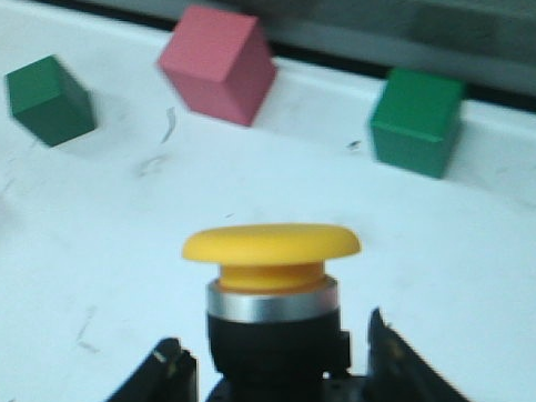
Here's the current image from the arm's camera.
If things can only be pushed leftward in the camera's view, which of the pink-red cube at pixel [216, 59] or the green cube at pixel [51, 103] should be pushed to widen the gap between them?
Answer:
The green cube.
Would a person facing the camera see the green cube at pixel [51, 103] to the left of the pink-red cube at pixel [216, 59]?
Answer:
No.
